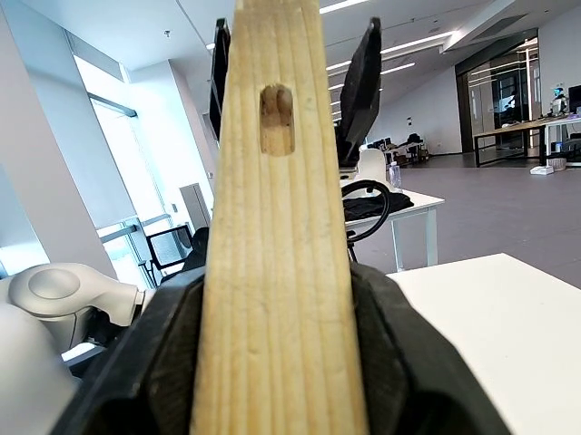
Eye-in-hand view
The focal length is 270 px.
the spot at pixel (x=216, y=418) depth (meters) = 0.065
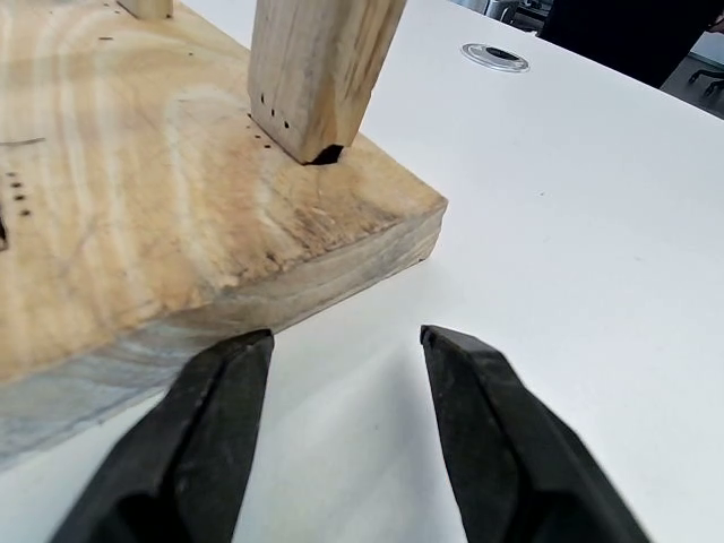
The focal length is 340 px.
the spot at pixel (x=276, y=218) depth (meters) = 0.101
